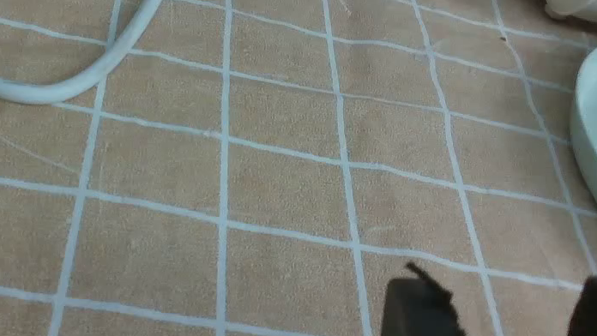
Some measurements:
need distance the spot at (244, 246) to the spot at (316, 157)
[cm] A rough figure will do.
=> approximately 6 centimetres
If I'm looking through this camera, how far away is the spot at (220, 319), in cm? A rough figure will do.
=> approximately 22 centimetres
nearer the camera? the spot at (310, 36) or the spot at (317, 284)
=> the spot at (317, 284)
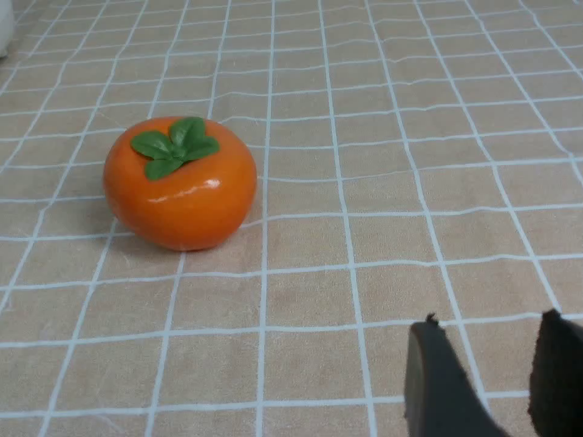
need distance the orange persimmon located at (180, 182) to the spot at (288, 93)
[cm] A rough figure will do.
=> approximately 20 centimetres
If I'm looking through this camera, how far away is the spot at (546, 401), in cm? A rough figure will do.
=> approximately 10 centimetres
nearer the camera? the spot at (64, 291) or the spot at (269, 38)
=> the spot at (64, 291)
